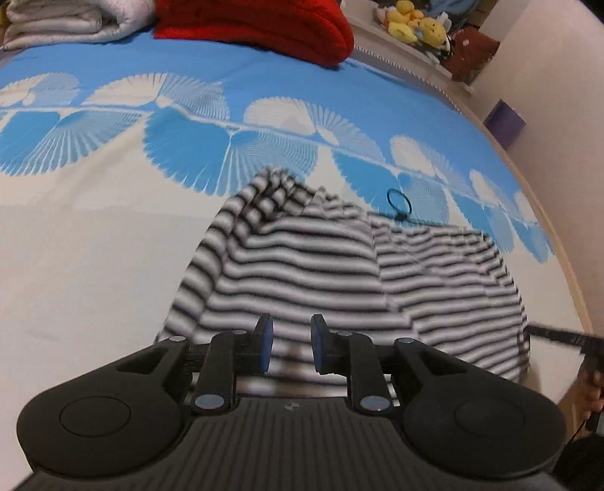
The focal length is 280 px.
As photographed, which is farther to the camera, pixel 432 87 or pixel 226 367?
pixel 432 87

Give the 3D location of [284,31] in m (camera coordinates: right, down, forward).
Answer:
(-0.031, -0.596, 0.593)

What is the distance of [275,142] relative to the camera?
414 mm

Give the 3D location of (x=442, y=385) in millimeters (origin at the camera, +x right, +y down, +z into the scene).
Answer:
(39, 36, 62)

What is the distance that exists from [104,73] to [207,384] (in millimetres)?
622

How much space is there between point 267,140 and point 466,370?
41.1 centimetres

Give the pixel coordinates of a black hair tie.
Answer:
(398, 199)

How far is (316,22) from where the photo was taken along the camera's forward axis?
1.843ft

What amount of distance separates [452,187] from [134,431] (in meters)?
0.687

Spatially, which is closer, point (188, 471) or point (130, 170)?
point (188, 471)

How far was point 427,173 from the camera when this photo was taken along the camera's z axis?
0.553 metres

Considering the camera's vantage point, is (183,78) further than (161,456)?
Yes

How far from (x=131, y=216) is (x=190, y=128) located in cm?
17.8

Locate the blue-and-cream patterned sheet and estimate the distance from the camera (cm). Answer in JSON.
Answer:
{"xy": [94, 246], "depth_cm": 22.9}

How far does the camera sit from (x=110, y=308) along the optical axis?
0.208 m

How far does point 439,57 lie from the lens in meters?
1.153

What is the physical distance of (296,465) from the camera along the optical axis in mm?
41

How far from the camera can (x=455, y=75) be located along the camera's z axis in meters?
1.145

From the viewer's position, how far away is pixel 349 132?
1.698 ft

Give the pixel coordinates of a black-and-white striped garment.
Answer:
(339, 272)
